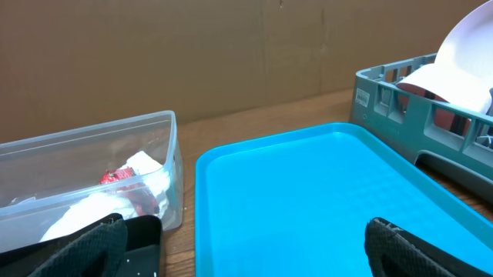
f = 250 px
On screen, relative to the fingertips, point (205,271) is lower.
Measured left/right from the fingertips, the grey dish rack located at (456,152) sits 25.7 cm to the right.
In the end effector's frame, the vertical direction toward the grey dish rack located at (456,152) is down.
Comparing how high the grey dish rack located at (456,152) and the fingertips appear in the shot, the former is higher.
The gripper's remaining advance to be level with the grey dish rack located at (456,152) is 19.6 cm.
